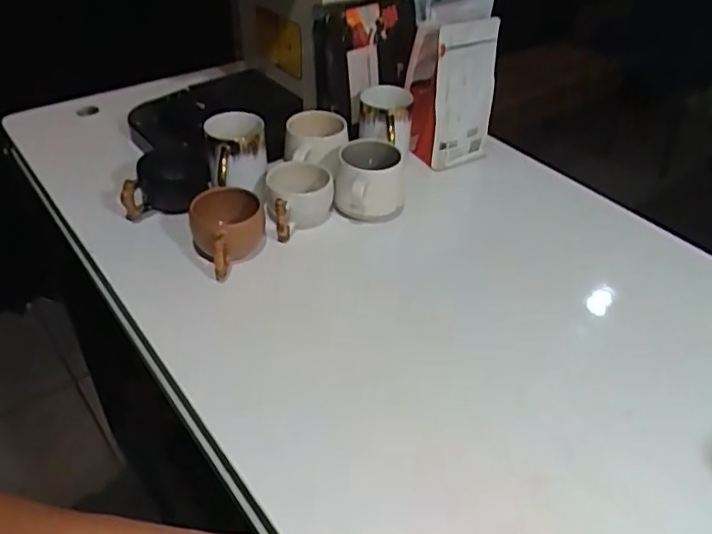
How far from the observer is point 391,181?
2.478 feet

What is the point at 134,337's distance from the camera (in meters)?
0.662

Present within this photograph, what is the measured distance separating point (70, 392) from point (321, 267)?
1.273 metres

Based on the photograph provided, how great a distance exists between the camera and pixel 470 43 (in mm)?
807

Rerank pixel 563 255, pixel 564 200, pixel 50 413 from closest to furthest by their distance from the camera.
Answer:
pixel 563 255 < pixel 564 200 < pixel 50 413

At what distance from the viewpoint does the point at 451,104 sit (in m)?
0.864

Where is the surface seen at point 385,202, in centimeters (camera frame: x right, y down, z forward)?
(3.6, -7.9, 76.0)

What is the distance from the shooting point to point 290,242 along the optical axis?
76.7 centimetres

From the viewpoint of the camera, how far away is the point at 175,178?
73.6cm

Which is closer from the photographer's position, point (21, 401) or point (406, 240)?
point (406, 240)

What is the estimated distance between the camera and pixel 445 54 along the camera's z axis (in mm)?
804

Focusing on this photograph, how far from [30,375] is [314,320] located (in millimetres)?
1419

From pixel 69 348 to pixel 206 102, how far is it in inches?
47.93

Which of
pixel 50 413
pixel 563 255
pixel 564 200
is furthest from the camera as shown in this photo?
pixel 50 413

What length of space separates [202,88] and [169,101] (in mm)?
53

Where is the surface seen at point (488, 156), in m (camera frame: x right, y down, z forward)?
(0.195, -0.162, 0.908)

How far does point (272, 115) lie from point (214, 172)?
0.126 m

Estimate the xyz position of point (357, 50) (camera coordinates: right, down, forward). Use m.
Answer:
(0.002, -0.283, 0.808)

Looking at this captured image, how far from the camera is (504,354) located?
0.839 m

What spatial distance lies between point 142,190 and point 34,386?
4.570 ft

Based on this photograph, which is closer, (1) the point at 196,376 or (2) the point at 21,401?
(1) the point at 196,376

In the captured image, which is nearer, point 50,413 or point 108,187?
point 108,187

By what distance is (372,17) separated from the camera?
842mm
